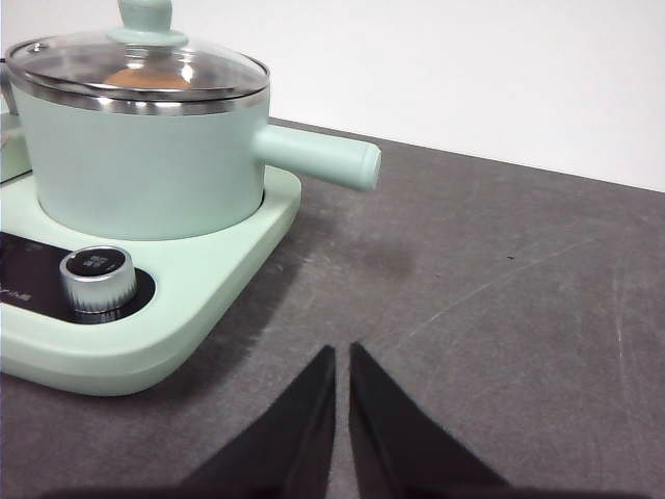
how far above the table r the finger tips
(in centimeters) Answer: About 12.8 cm
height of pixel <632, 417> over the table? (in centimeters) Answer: About 0.0 cm
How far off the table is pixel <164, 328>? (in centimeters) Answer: About 5.4 cm
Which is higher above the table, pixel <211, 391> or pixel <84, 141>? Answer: Pixel <84, 141>
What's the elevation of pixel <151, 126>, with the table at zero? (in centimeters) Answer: About 12.8 cm
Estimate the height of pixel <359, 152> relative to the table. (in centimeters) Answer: About 11.8 cm
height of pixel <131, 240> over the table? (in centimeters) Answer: About 5.5 cm
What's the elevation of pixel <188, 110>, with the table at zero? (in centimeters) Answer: About 13.7 cm
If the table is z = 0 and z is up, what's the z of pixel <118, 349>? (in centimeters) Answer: About 5.4 cm
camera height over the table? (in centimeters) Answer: About 21.6 cm
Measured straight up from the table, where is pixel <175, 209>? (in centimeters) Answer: About 7.6 cm
